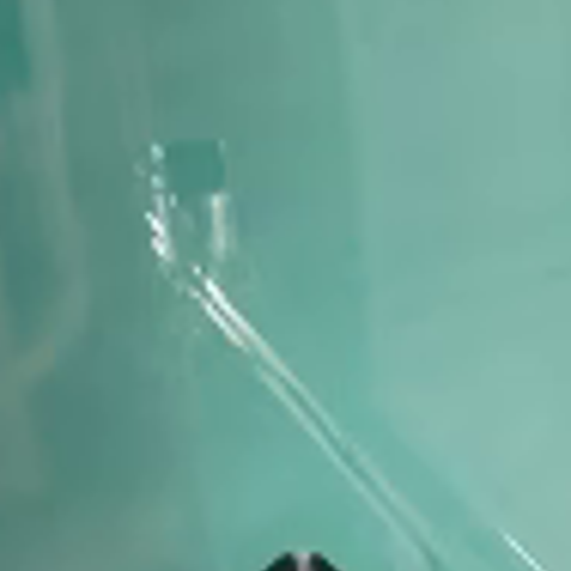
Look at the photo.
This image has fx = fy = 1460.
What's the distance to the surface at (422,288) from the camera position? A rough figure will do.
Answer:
0.32m
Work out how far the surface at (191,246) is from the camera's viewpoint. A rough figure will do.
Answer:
0.29m
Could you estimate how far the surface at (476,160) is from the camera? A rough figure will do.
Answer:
0.31m
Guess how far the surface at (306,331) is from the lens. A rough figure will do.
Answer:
0.31m
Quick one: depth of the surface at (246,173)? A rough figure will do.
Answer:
0.29m
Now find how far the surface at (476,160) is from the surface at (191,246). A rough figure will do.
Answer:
0.06m
